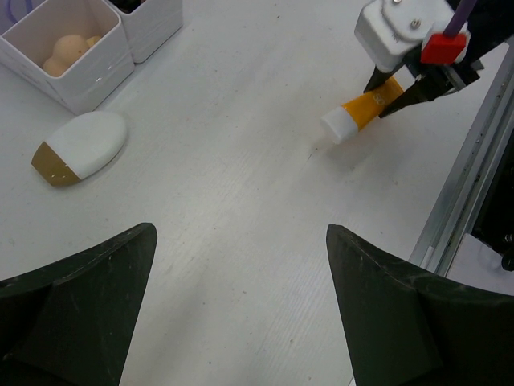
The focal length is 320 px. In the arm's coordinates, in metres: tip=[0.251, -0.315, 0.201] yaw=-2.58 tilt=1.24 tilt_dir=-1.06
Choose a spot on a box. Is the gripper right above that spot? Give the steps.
Box: pixel (81, 88)
Spot straight below the gripper: (221, 274)
Error right in the image ≈ -0.150 m
Error up in the image ≈ 0.172 m
Image right, in the arm's axes = (cos(yaw), sin(yaw)) = (cos(-2.58), sin(-2.58)) = (-0.846, -0.533)
Image up, in the arm's axes = (-sin(yaw), cos(yaw)) = (0.533, -0.846)
Move = error right * image right + error up * image up = -0.150 * (-0.846, -0.533) + 0.172 * (0.533, -0.846) = (0.219, -0.066) m
New position = tip + move = (0.251, -0.315) + (0.219, -0.066) = (0.470, -0.381) m
Distance to move = sqrt(0.219^2 + (-0.066)^2) = 0.229 m
Lined up (within 0.02 m)? 0.229 >= 0.02, so no
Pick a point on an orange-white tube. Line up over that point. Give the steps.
Orange-white tube: pixel (345, 121)
Spot straight below the gripper: (221, 274)
Error right in the image ≈ 0.120 m
Error up in the image ≈ 0.151 m
Image right, in the arm's axes = (cos(yaw), sin(yaw)) = (cos(-2.58), sin(-2.58)) = (-0.846, -0.533)
Image up, in the arm's axes = (-sin(yaw), cos(yaw)) = (0.533, -0.846)
Move = error right * image right + error up * image up = 0.120 * (-0.846, -0.533) + 0.151 * (0.533, -0.846) = (-0.021, -0.192) m
New position = tip + move = (0.251, -0.315) + (-0.021, -0.192) = (0.230, -0.507) m
Distance to move = sqrt((-0.021)^2 + (-0.192)^2) = 0.193 m
Lined up to begin with (within 0.02 m)? 0.193 >= 0.02, so no
